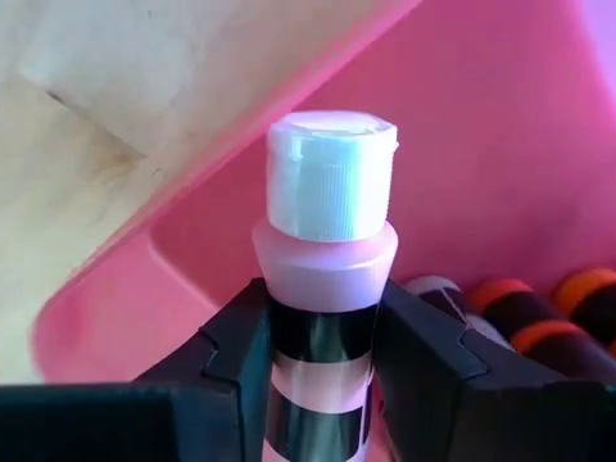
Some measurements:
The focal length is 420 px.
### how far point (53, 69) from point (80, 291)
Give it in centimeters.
7.7 cm

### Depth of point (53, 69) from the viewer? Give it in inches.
4.8 in

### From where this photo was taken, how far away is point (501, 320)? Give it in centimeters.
16.3 cm

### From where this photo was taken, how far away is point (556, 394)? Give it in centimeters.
4.3 cm

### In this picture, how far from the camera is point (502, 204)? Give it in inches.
6.6 in

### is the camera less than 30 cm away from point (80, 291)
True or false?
true

